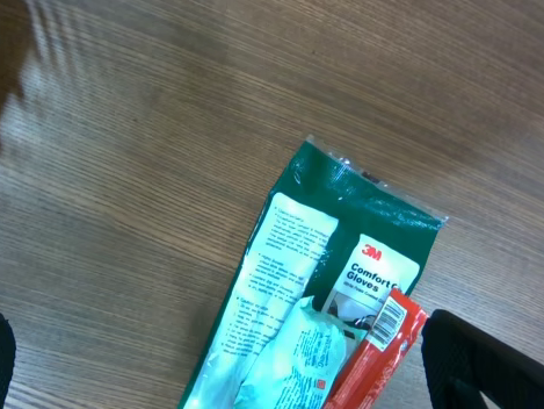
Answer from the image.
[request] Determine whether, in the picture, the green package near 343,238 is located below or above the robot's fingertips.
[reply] above
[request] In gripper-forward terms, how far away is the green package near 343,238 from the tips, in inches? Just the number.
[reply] 6.4
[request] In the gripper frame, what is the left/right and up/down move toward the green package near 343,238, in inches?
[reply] 3.3 right, 2.8 down
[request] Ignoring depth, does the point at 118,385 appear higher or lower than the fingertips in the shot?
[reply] lower
